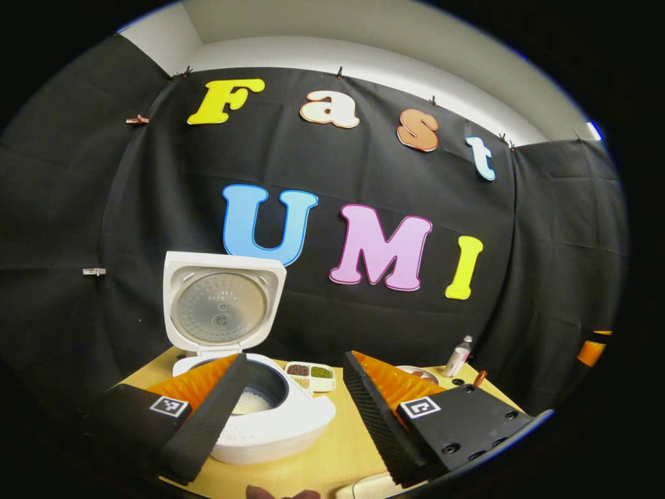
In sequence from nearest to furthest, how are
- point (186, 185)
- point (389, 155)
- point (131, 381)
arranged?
1. point (131, 381)
2. point (186, 185)
3. point (389, 155)

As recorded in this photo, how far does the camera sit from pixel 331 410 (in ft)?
0.831

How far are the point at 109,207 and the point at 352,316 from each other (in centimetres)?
104.3

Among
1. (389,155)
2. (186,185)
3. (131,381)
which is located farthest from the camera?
(389,155)

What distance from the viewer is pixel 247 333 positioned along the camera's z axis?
42.2 centimetres

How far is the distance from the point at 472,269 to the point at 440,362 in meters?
0.488

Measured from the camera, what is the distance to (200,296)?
0.335 meters

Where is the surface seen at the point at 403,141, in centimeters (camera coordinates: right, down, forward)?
(30.4, -48.6, 76.2)

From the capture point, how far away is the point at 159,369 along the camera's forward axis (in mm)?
386

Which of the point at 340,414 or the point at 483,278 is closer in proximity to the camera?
the point at 340,414

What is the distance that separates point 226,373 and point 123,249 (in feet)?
2.780

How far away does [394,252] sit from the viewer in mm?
764

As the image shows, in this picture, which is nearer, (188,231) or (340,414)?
(340,414)

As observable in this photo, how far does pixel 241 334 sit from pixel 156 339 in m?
0.559

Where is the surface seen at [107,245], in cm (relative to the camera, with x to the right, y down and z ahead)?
(-83.3, -2.5, 50.9)

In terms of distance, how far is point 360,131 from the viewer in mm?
742

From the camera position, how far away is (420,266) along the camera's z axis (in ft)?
2.556

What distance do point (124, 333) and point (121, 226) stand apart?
0.508 metres

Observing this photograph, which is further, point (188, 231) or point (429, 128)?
point (429, 128)

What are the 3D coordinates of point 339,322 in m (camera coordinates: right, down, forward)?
(0.030, 0.288, 0.737)

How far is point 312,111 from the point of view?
2.300 feet

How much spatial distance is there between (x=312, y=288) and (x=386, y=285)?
264mm

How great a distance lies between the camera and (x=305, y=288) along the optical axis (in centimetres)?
71.5
